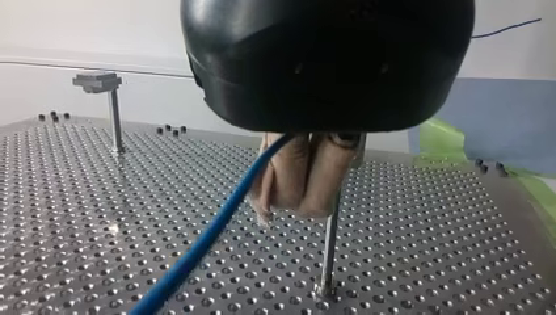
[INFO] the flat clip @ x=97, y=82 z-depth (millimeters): 510
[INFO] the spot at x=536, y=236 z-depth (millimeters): 407
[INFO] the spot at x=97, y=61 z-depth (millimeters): 1227
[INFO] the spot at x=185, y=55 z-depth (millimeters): 1364
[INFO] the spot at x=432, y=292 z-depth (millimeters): 316
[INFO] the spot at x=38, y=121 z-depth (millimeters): 723
